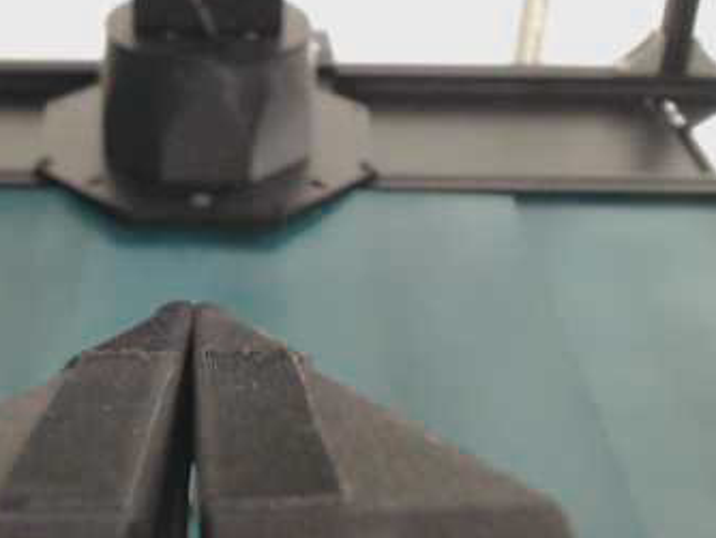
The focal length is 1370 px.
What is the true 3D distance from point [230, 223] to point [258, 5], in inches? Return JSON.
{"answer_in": 4.6}

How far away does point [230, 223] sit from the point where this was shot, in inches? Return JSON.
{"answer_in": 28.7}

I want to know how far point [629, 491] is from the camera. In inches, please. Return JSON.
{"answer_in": 22.4}

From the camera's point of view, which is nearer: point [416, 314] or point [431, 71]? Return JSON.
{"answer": "point [416, 314]"}

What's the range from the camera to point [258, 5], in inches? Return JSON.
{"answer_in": 27.2}

